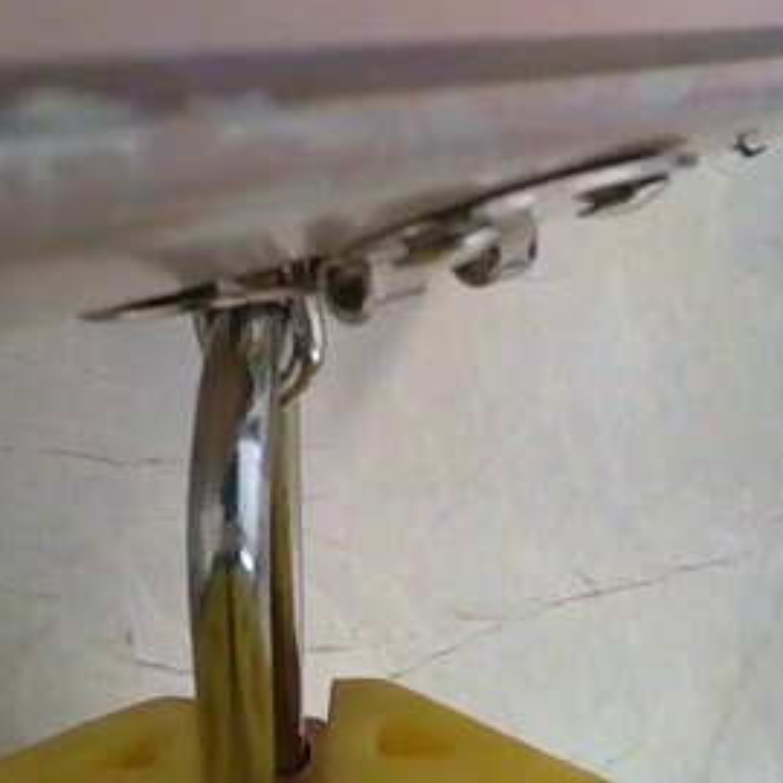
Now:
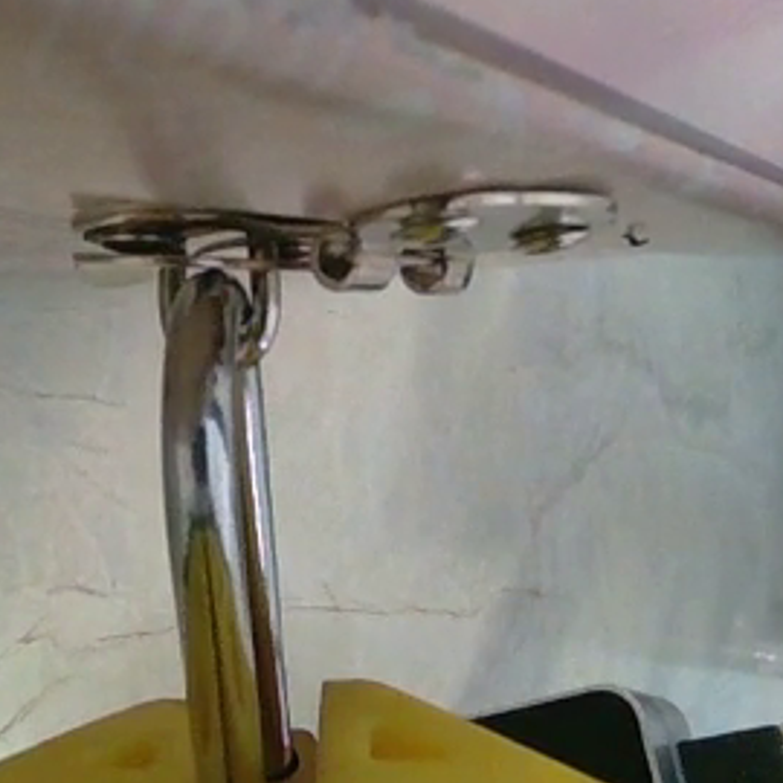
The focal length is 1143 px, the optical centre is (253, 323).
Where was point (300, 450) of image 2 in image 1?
[523, 436]
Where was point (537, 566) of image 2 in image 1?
out of view
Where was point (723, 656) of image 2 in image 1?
out of view
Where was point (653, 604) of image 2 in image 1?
out of view
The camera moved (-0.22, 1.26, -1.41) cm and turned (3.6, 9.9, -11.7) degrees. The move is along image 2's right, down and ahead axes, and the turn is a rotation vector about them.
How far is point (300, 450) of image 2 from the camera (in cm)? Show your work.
In image 1: (523, 436)
Lens distortion: small
Corrected for the turn = (523, 436) rotated by (-3.6, -9.9, 11.7) degrees = (288, 537)
Shift in y = 537 - 450 = 87 px
Pixels from centre = 537 - 323 = 214 px
Depth = (focal length · move down - pixels from centre · move ahead) / shift = (1143 · 1.26 - 214 · (-1.41)) / 87 = (1440.18 - (-301.74)) / 87 = 1741.92 / 87 = 20.0 cm
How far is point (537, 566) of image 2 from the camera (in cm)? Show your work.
In image 1: out of view, so can't triangulate
Estimated depth ≈ 28.6 cm
